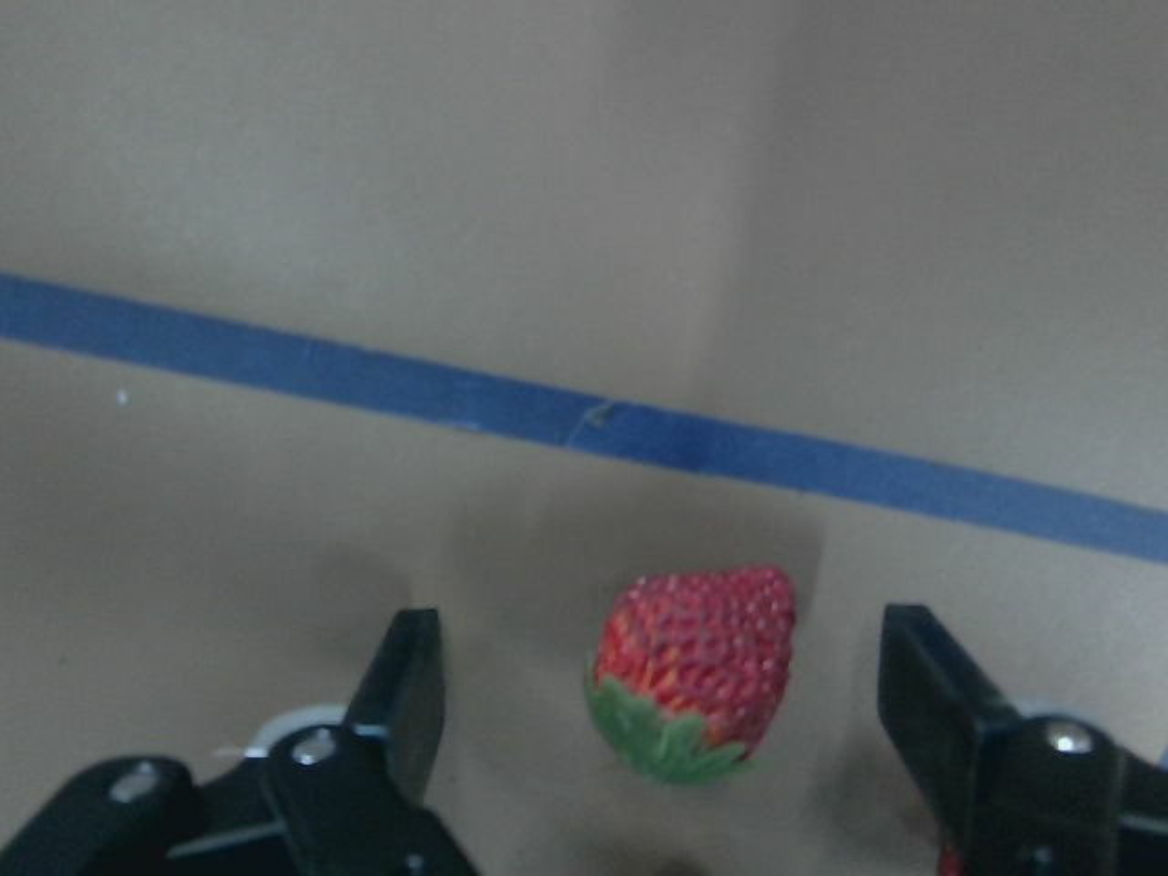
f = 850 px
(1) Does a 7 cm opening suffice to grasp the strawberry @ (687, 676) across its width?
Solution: yes
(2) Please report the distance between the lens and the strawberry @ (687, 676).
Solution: That's 4.9 in.
